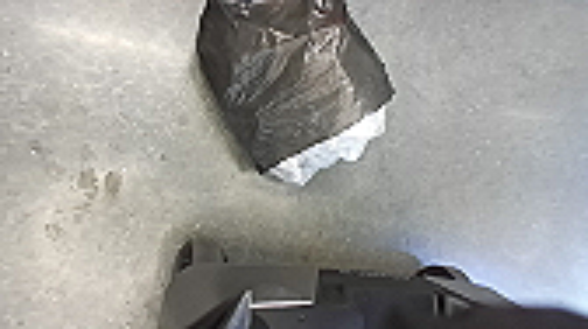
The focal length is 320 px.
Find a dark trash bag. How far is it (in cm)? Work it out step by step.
Position in the image: (292, 68)
Endpoints: (220, 95), (353, 25)
Size in pixels = √((353 - 220)² + (95 - 25)²) = 150 px
Real size ≈ 24.7 cm
Depth = focal length × real size / size in pixels = 320 × 24.7 / 150 = 52.7 cm
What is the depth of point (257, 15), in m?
0.484
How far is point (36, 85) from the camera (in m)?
0.529
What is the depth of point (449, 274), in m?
0.730
